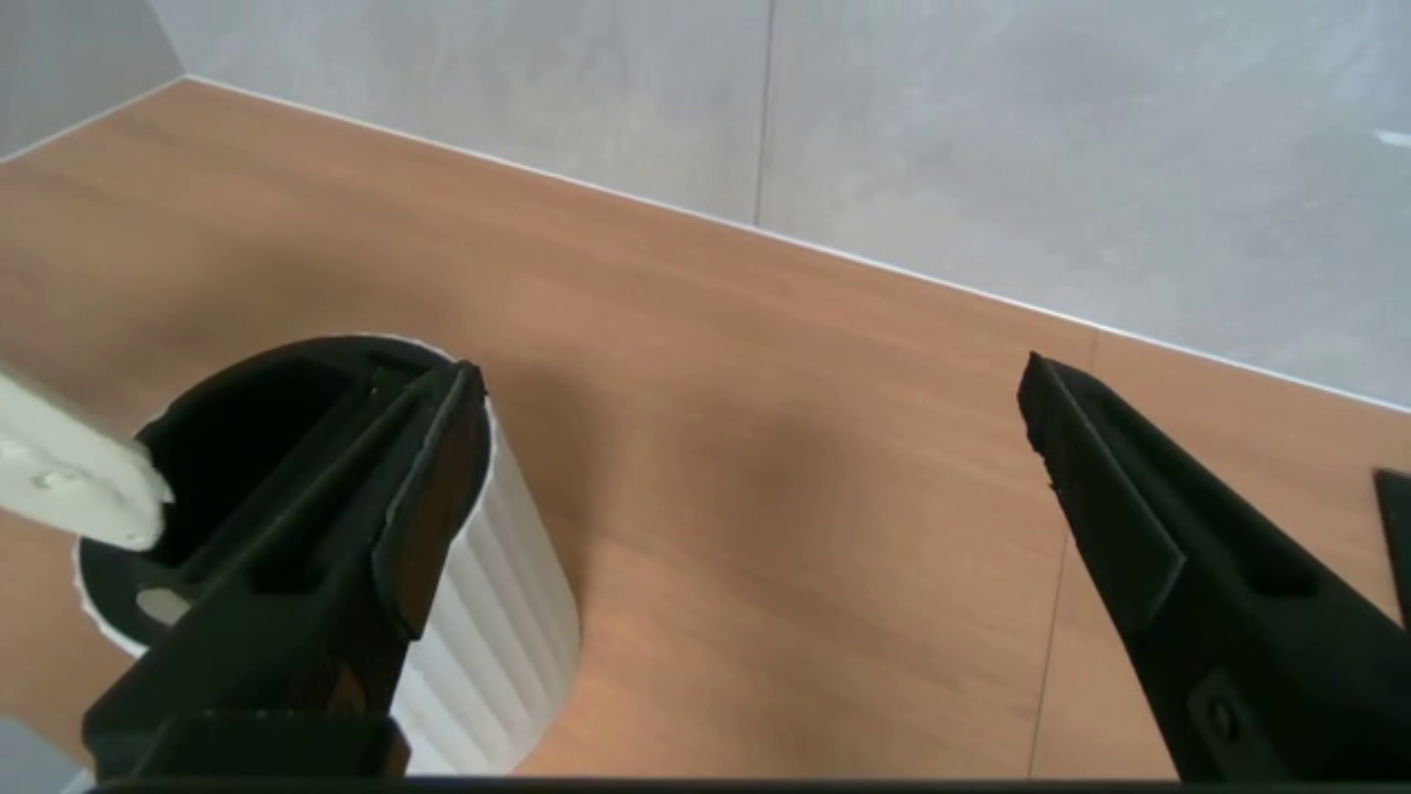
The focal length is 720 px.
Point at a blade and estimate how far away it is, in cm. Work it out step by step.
Location: (78, 475)
Edges: (42, 521), (93, 429)
Span in pixels = √((93 − 42)² + (521 − 429)²) = 105 px
Actual span ≈ 3.3 cm
Distance = focal length × actual span / span in pixels = 720 × 3.3 / 105 = 22.6 cm
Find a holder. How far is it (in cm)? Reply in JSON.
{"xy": [494, 607], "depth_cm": 30.6}
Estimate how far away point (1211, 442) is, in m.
0.546
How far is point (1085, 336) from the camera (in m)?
0.582
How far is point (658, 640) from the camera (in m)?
0.449
